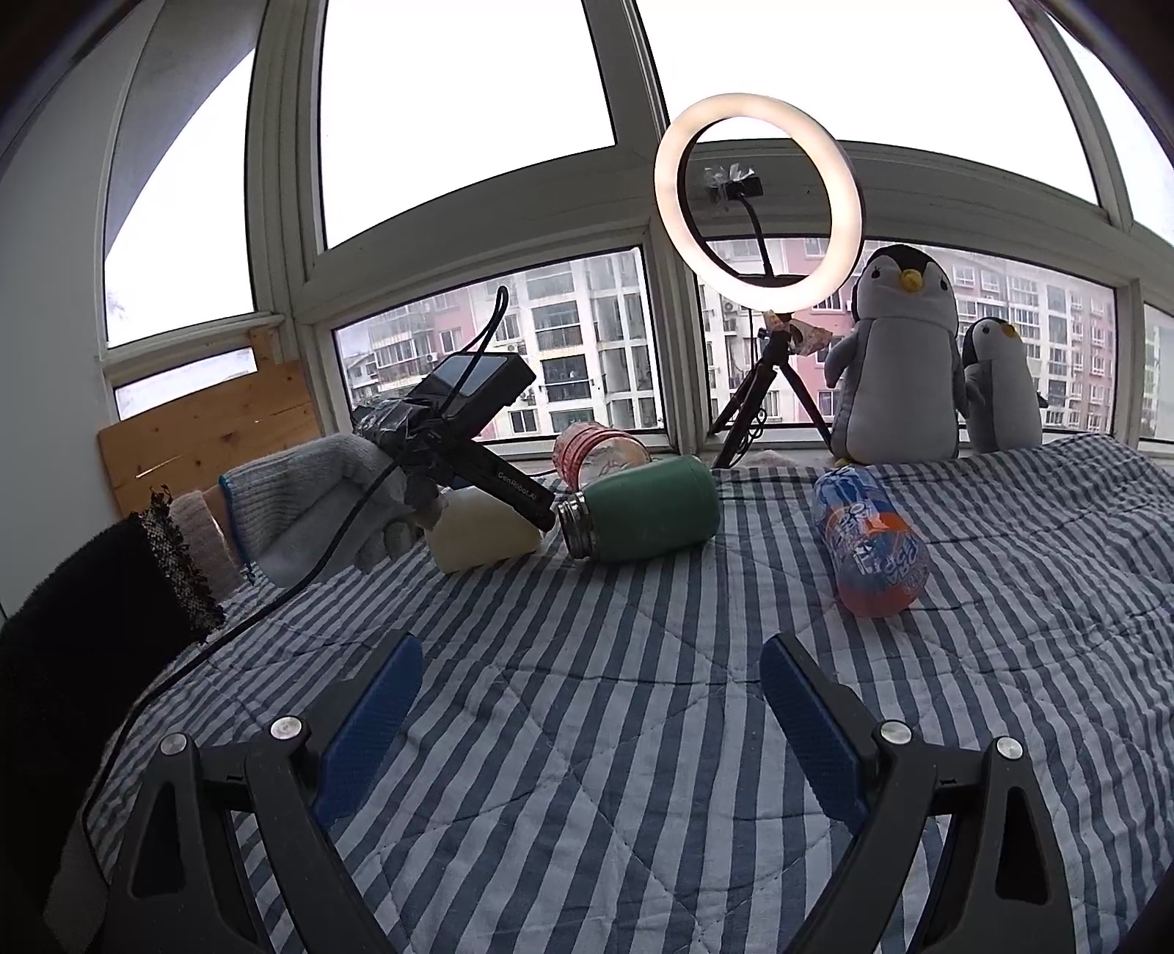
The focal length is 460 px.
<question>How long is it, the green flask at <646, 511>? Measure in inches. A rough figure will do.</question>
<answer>5 in</answer>
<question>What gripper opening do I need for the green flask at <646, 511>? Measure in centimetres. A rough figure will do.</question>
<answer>7 cm</answer>
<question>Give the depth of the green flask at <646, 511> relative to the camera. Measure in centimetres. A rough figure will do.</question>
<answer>36 cm</answer>
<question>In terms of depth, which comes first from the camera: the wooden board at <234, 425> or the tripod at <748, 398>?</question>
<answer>the tripod</answer>
